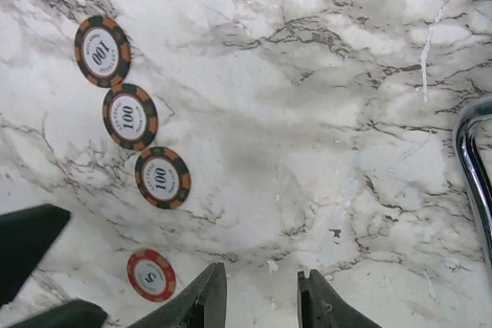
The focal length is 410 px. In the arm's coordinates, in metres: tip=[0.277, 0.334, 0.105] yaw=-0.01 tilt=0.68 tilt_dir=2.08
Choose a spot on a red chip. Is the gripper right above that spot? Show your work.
Red chip: at (152, 276)
Spot straight below the gripper: (329, 217)
Error right in the picture ≈ -0.125 m
Error up in the picture ≈ -0.053 m
Picture right, in the arm's axes = (cos(yaw), sin(yaw)) = (cos(-0.01), sin(-0.01)) = (1.000, -0.010)
Picture up, in the arm's axes = (-sin(yaw), cos(yaw)) = (0.010, 1.000)
Move = error right × picture right + error up × picture up = -0.125 × (1.000, -0.010) + (-0.053) × (0.010, 1.000) = (-0.126, -0.052) m
Target = tip + move = (0.277, 0.334) + (-0.126, -0.052) = (0.151, 0.282) m
Length of the move = √((-0.126)² + (-0.052)²) = 0.136 m
Lined up (within 0.02 m)? 0.136 ≥ 0.02, so no
